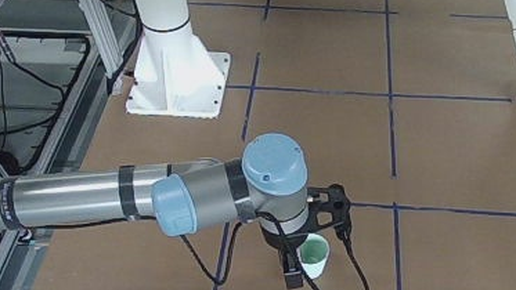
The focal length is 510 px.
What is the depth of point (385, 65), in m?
1.546
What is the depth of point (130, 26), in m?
1.335
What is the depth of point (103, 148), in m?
1.346
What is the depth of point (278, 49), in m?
1.586
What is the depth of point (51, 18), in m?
3.075
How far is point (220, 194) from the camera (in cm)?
62.0
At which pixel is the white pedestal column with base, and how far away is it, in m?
(177, 75), 1.383 m
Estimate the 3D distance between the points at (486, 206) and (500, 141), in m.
0.229
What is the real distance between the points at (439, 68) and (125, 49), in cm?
90.9
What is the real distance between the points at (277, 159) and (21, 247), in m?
1.886
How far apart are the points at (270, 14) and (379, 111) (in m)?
0.560
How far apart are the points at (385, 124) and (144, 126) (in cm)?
65.8
